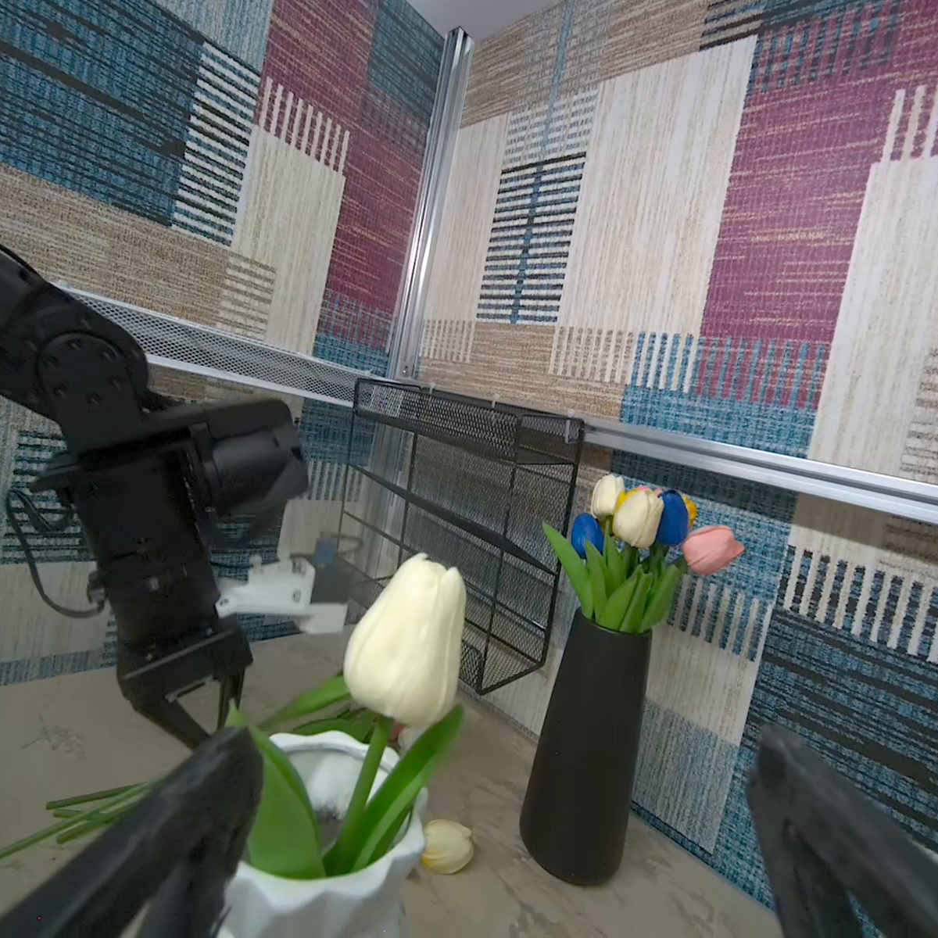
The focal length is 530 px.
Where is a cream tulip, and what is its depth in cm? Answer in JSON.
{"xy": [639, 513], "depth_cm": 42.5}
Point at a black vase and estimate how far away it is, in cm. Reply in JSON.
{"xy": [577, 803], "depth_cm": 46.6}
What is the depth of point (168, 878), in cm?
7.4
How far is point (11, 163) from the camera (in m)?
0.539
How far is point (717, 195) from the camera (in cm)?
59.4
